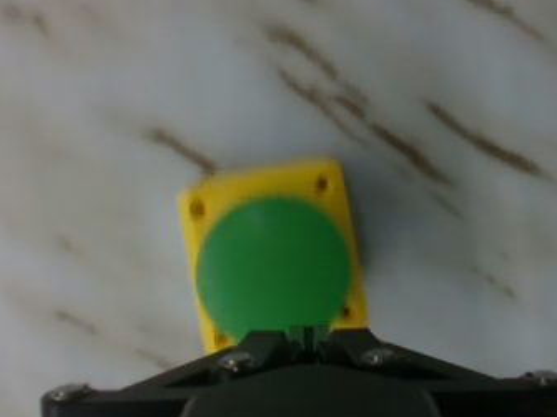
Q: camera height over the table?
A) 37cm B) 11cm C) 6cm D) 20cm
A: A
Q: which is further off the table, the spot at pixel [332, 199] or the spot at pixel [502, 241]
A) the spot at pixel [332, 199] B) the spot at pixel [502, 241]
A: A
